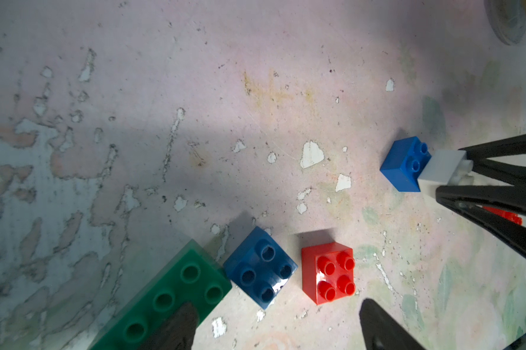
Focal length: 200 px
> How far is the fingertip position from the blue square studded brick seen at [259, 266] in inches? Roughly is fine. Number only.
1
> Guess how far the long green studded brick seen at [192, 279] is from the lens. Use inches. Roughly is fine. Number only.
4
